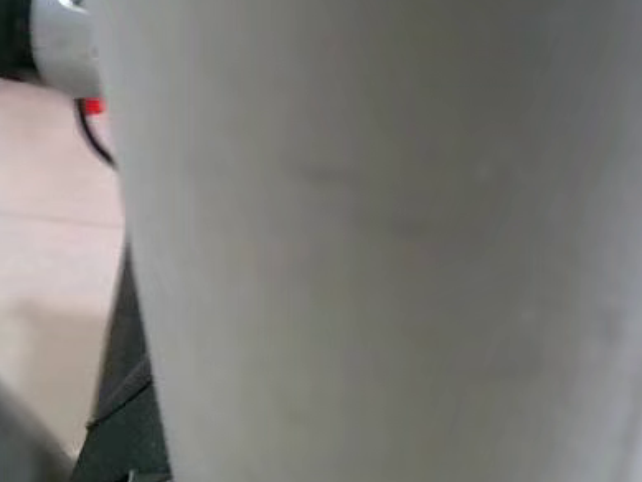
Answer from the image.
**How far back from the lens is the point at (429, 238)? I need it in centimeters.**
The estimated depth of the point at (429, 238) from the camera is 4.5 centimetres.

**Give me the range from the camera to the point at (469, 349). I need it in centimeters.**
In camera coordinates, the point at (469, 349) has a depth of 4.9 centimetres.

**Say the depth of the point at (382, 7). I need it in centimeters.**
Looking through the camera, the point at (382, 7) is about 4.0 centimetres away.

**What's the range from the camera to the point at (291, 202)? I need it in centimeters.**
From the look of it, the point at (291, 202) is 4.7 centimetres from the camera.

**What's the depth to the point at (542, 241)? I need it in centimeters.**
The point at (542, 241) lies at roughly 4.5 centimetres from the camera.

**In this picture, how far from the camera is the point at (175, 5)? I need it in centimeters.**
The distance between the lens and the point at (175, 5) is 4.5 centimetres.

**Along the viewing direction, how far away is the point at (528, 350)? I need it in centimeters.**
The point at (528, 350) appears at a camera distance of 4.9 centimetres.

